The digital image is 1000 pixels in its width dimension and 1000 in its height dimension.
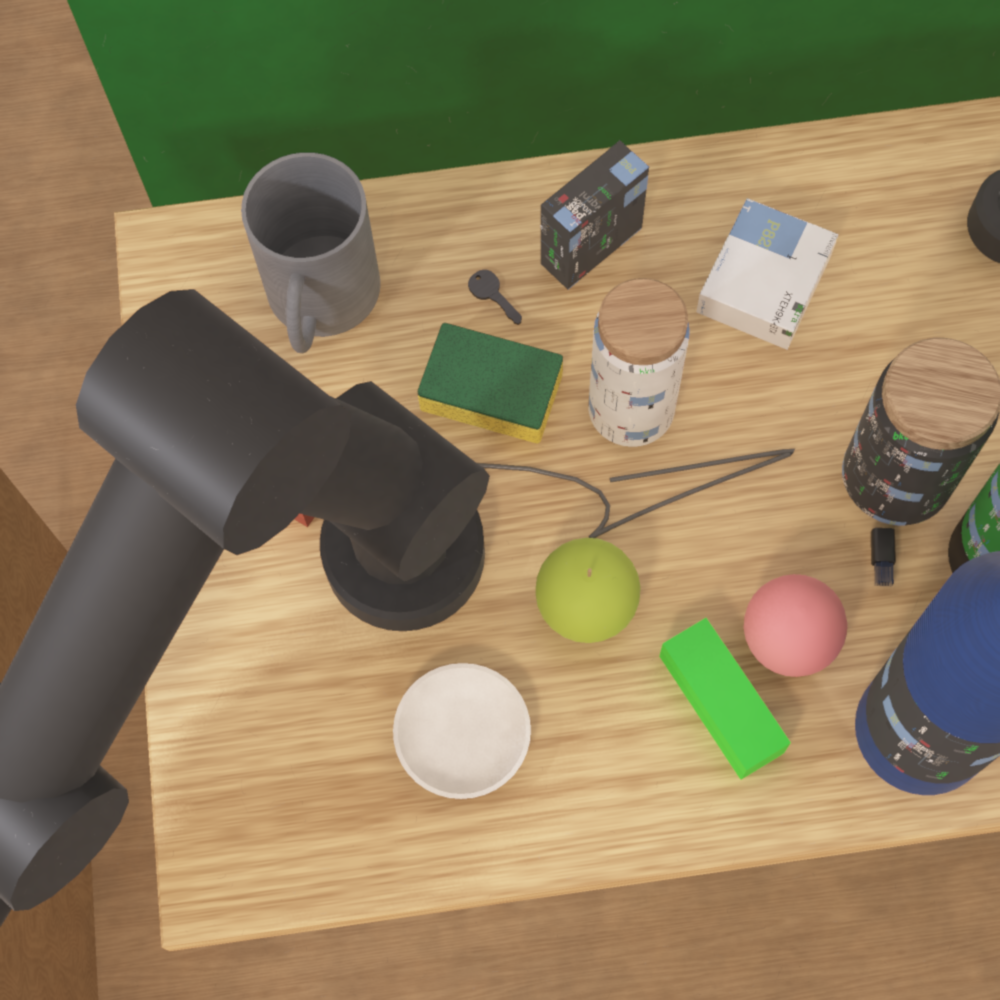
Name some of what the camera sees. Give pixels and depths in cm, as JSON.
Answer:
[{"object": "block", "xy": [723, 698], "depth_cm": 107.4}, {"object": "jar", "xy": [921, 430], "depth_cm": 101.3}]

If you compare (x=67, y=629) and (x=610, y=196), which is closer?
(x=67, y=629)

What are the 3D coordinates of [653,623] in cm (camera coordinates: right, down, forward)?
(10.4, 8.3, 112.6)

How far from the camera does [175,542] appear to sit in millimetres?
763

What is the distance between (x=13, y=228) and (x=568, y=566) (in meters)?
1.288

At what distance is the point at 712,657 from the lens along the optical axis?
3.557ft

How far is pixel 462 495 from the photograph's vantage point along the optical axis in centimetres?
99.4

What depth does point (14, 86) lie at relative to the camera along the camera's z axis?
2188 mm

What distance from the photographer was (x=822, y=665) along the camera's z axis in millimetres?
1071

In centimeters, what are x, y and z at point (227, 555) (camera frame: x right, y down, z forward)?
(-18.8, 3.8, 114.9)

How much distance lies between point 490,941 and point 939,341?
3.242 ft

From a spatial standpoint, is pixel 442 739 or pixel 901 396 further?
pixel 442 739

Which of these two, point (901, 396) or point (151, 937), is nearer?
point (901, 396)

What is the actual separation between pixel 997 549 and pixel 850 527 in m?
0.123

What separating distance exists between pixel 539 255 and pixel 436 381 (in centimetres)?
14.0

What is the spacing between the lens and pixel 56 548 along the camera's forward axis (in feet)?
6.115

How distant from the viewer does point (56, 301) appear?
207.4 cm

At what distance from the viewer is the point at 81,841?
0.899 meters
